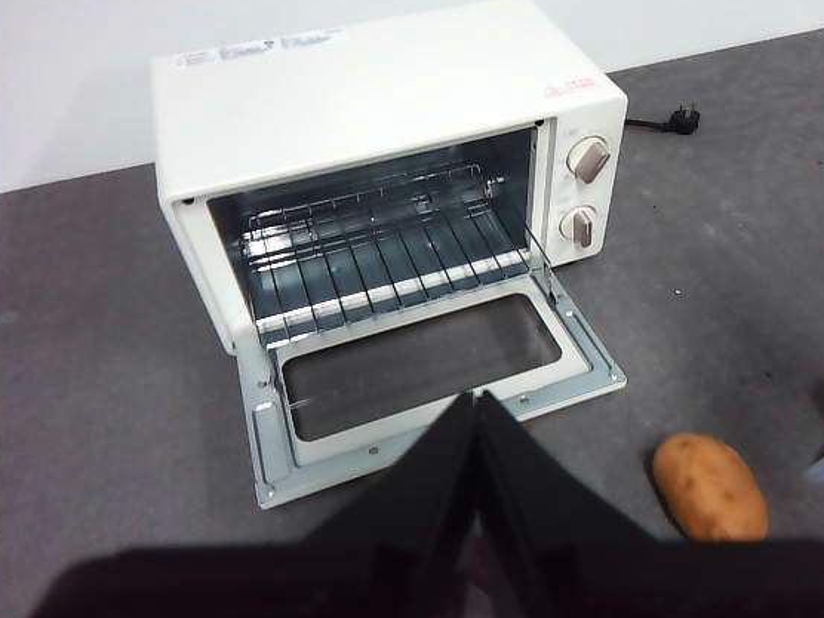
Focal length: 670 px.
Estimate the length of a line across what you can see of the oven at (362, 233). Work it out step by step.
True size ≈ 35.3 cm
Endpoints: (197, 288), (618, 150)
Apparent size = √((618 - 197)² + (288 - 150)²) = 443 px
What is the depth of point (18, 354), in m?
0.625
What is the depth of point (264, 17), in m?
0.760
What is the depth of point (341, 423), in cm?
56.9
